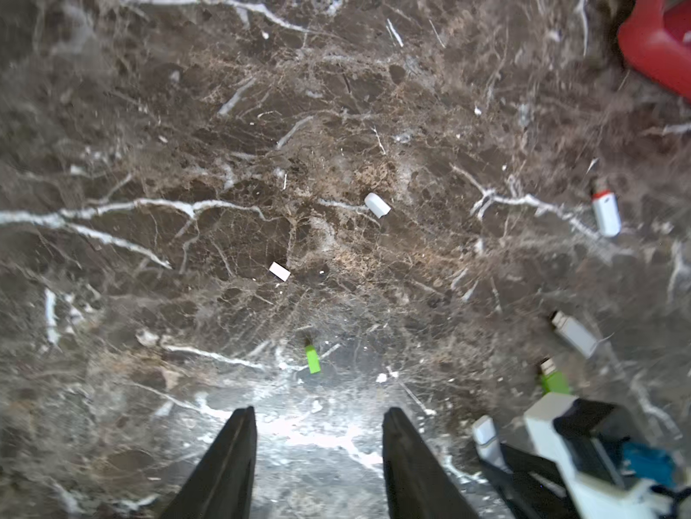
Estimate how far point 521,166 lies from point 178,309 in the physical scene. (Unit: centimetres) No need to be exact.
34
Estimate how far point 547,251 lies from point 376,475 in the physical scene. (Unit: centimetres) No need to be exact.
26
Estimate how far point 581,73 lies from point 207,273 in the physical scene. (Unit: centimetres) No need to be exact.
41
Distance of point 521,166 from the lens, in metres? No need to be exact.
0.31
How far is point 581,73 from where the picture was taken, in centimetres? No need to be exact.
32
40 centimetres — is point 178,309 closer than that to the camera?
Yes
